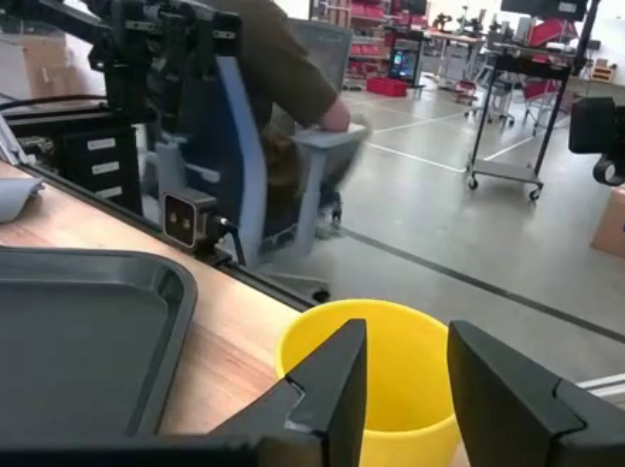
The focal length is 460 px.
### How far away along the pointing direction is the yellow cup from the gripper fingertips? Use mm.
About 41mm.

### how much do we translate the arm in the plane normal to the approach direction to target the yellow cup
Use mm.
Go 6mm right and 66mm down.

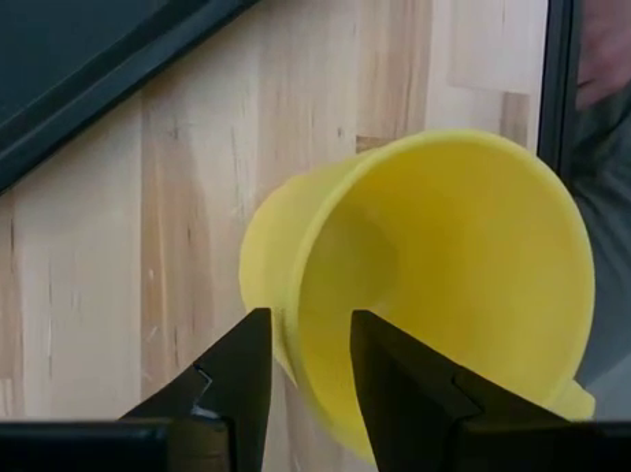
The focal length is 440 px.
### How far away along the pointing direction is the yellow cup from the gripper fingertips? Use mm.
About 68mm.

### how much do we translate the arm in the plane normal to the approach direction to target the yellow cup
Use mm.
Go 49mm right and 3mm up.

